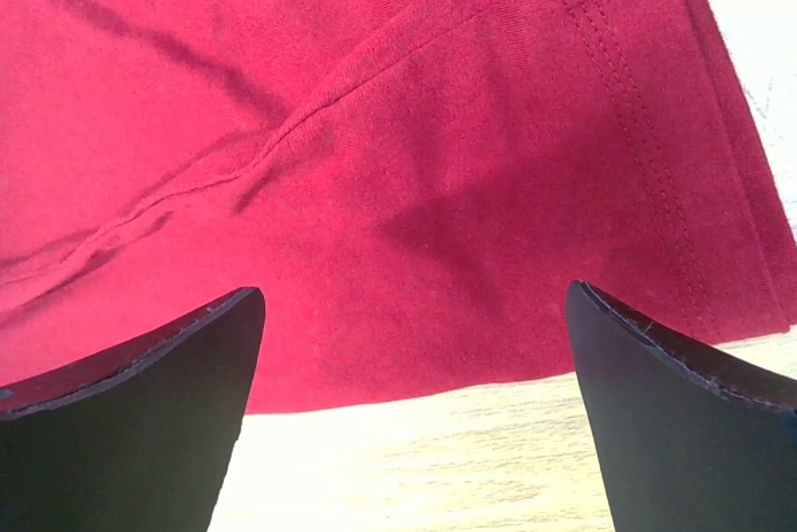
How far are the fingers' ends from the hem at (643, 145)? The gap from the gripper tips to the hem at (643, 145) is around 8 cm.
